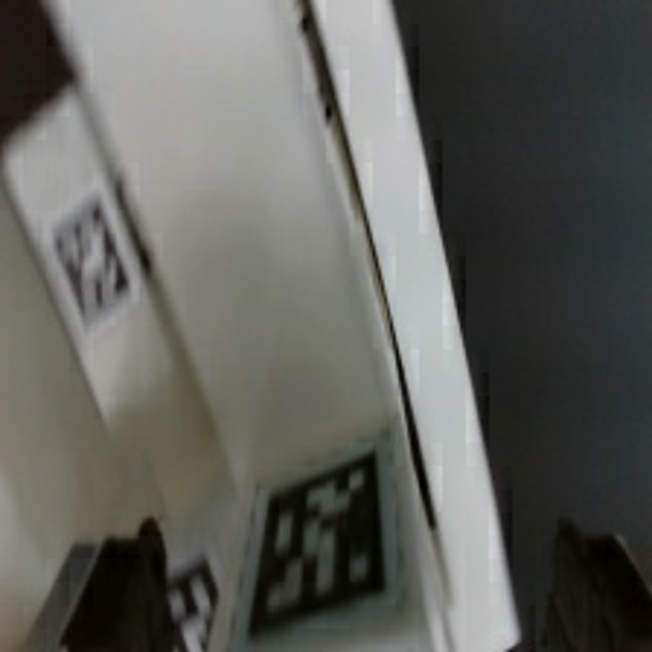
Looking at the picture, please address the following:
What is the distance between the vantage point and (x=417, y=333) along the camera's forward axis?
0.16m

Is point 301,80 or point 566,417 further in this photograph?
point 566,417

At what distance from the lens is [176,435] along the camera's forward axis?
17.7 cm

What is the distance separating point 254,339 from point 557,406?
15.3 centimetres

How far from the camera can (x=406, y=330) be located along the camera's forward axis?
6.18 inches

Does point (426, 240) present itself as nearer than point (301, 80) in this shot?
No

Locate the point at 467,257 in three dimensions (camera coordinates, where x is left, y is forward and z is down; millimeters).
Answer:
(-53, 180, -14)

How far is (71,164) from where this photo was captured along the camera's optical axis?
156 mm

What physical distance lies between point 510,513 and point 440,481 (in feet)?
0.18

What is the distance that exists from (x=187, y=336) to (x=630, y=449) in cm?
19.2

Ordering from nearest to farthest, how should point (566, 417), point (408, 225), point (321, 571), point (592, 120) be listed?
1. point (321, 571)
2. point (408, 225)
3. point (592, 120)
4. point (566, 417)

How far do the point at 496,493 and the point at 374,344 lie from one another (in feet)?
0.44

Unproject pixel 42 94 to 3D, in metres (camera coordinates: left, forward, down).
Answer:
(0.101, 0.162, -0.045)

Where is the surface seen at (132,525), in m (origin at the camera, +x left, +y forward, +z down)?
(0.054, 0.125, 0.031)

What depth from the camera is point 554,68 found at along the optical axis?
0.550ft

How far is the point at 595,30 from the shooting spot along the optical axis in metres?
0.17

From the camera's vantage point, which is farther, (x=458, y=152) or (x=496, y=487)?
(x=496, y=487)

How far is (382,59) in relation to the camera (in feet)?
0.46

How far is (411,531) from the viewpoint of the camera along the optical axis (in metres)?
0.07

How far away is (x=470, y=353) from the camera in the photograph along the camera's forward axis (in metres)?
0.19

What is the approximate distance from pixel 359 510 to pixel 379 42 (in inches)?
3.54

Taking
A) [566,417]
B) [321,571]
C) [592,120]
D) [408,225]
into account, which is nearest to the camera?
[321,571]

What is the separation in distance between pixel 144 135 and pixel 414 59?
4.39 inches
